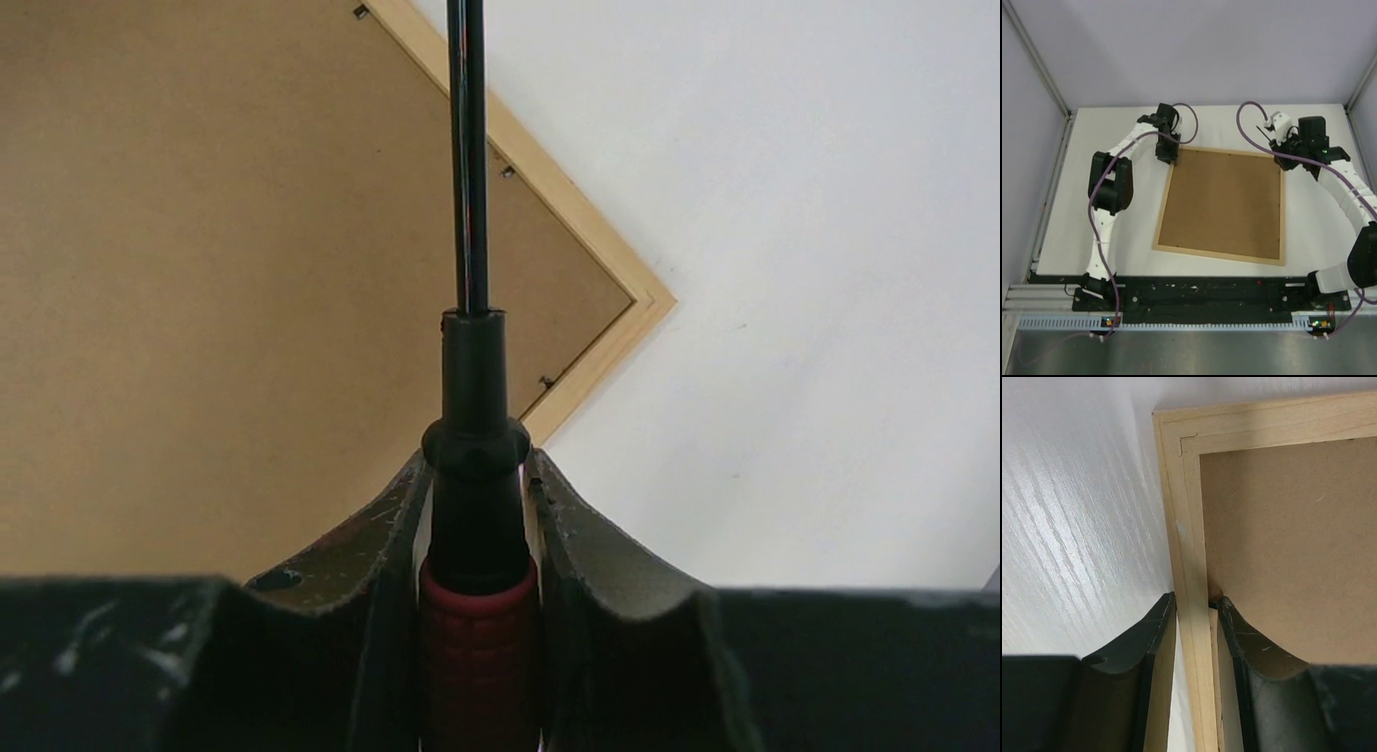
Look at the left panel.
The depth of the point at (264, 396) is 28.1 cm.
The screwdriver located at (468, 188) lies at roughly 9.9 cm from the camera.
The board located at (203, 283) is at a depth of 27.3 cm.
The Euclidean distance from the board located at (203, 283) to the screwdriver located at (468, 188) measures 21.6 cm.
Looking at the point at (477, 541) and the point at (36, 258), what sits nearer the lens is the point at (477, 541).
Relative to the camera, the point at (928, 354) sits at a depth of 35.5 cm.
